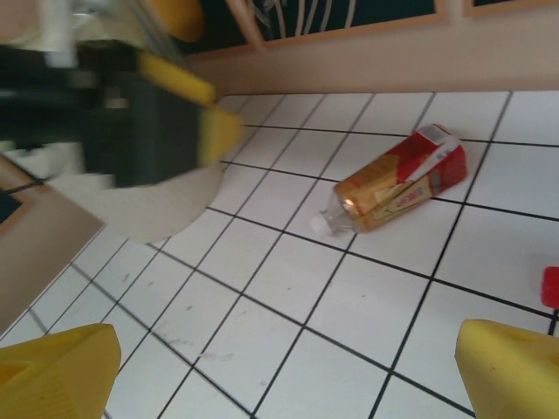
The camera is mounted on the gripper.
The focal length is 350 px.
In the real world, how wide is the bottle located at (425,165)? ~6.7 cm
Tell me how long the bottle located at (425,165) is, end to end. ~18.0 cm
